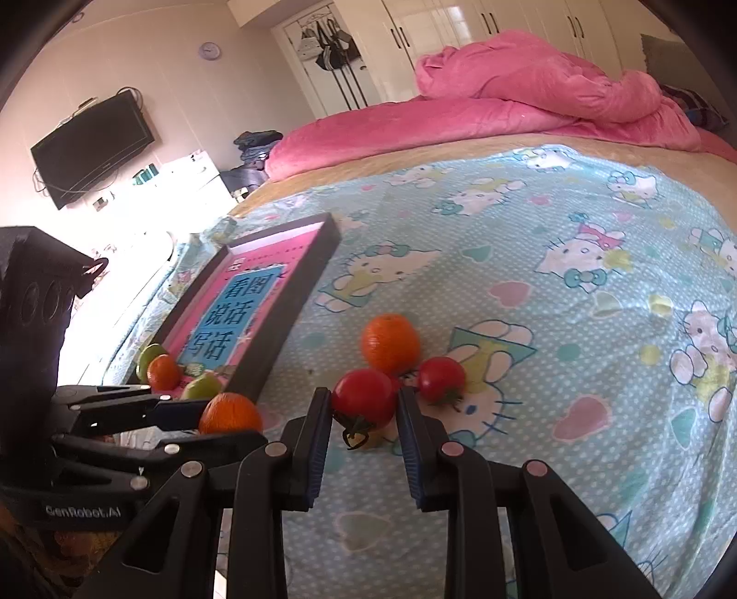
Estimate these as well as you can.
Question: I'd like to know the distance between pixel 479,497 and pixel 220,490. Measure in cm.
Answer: 7.0

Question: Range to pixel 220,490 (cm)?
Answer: 6.2

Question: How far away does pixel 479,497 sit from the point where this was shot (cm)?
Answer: 5.7

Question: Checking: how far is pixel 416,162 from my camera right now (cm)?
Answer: 47.5

